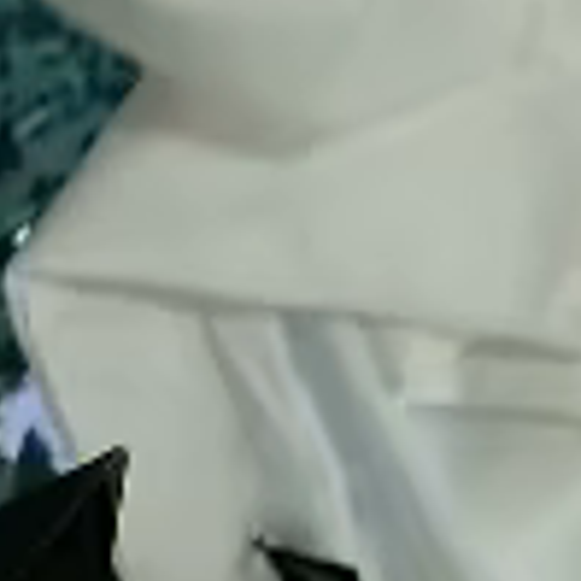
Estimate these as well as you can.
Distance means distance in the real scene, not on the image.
Going straight from pixel (x=55, y=26) to pixel (x=2, y=90) covers 2cm.
Going straight from pixel (x=67, y=73) to pixel (x=8, y=384) covers 8cm.
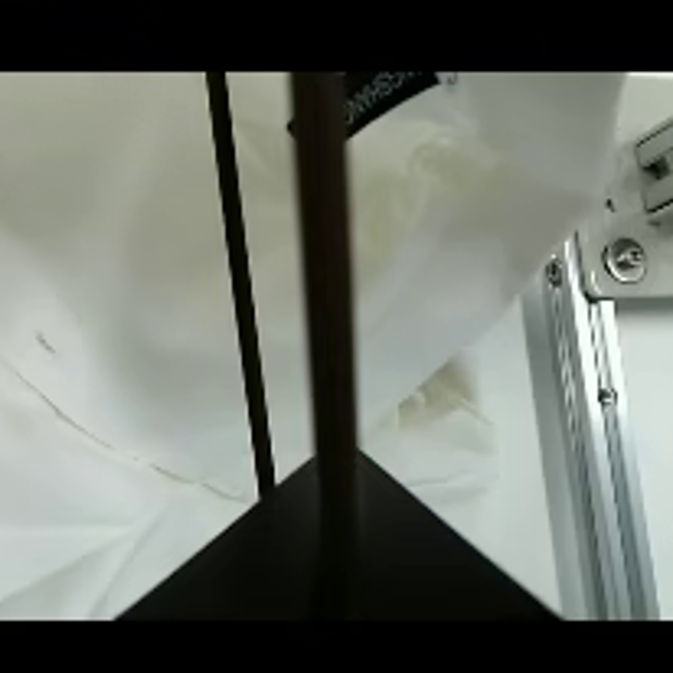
Going straight from pixel (x=285, y=445) to pixel (x=171, y=344) covers 5cm.
Going straight from pixel (x=380, y=416) to pixel (x=632, y=249) covers 14cm.
